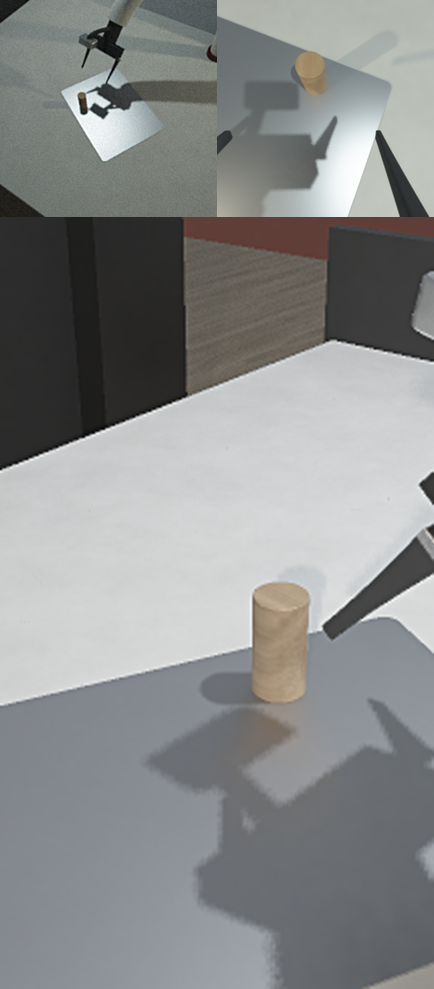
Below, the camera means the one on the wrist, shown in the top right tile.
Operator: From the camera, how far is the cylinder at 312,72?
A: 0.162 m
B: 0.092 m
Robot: A: 0.162 m
